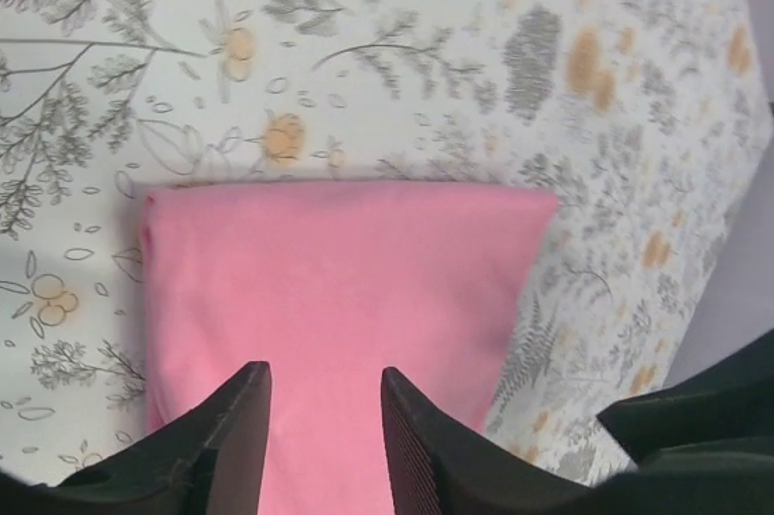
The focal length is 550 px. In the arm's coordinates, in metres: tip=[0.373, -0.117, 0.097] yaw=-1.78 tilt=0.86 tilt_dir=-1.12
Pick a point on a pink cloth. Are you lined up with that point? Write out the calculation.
Pink cloth: at (332, 283)
Spot straight below the gripper: (200, 309)
Offset right in the image ≈ 0.062 m
Offset up in the image ≈ -0.005 m (measured in the arm's xy plane; from this camera angle, the point appears above the landing spot)
Image right, in the arm's axes = (cos(yaw), sin(yaw)) = (cos(-1.78), sin(-1.78)) = (-0.208, -0.978)
Image up, in the arm's axes = (-sin(yaw), cos(yaw)) = (0.978, -0.208)
Move = offset right * image right + offset up * image up = 0.062 * (-0.208, -0.978) + (-0.005) * (0.978, -0.208) = (-0.018, -0.060) m
New position = tip + move = (0.373, -0.117) + (-0.018, -0.060) = (0.355, -0.177) m
Distance to move = sqrt((-0.018)^2 + (-0.060)^2) = 0.063 m
Lined up (within 0.02 m)? 0.063 >= 0.02, so no
